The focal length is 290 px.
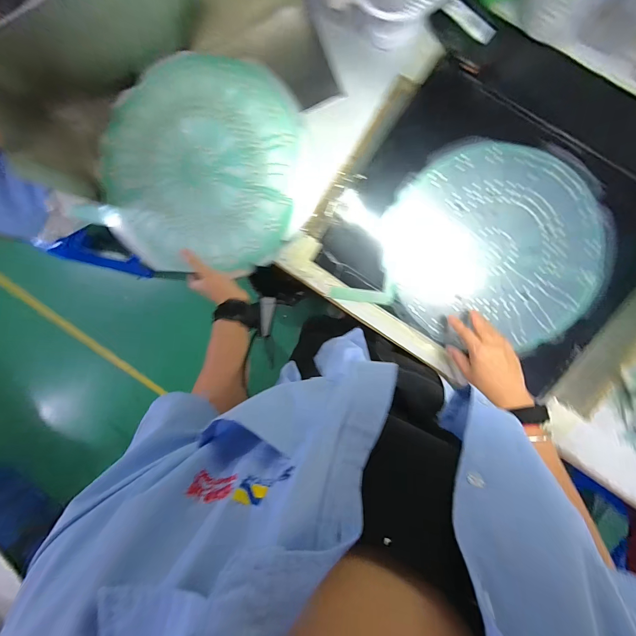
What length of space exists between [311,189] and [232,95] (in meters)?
0.192

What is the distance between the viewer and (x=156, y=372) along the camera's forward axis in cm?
184.1

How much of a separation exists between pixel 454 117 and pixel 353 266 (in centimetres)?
31.0

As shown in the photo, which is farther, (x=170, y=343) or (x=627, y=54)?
(x=170, y=343)

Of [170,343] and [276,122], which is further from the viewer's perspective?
[170,343]

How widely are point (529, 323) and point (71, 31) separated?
36.41 inches

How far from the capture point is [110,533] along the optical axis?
171 mm

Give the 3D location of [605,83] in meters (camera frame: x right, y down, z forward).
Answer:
(0.460, -0.376, 0.471)

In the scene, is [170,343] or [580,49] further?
[170,343]

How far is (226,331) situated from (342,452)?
12.78 inches

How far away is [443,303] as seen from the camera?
1.740 feet

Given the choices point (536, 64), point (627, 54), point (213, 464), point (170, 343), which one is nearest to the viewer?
point (213, 464)

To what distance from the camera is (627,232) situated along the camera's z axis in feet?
1.554

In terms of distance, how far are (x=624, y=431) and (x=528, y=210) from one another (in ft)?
1.372

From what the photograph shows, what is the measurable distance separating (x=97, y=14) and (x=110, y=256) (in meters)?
1.165

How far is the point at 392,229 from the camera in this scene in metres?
0.521

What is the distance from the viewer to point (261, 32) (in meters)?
0.500

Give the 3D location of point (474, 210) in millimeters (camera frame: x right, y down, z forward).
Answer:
(268, -184, 504)

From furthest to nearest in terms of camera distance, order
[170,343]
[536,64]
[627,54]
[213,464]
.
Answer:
[170,343] > [536,64] > [627,54] > [213,464]

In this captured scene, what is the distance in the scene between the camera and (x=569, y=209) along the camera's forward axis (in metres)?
0.487

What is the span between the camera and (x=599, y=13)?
40.6cm

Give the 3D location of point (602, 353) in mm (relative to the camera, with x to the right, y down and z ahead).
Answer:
(482, 61, 497)

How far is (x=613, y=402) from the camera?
1.661 ft
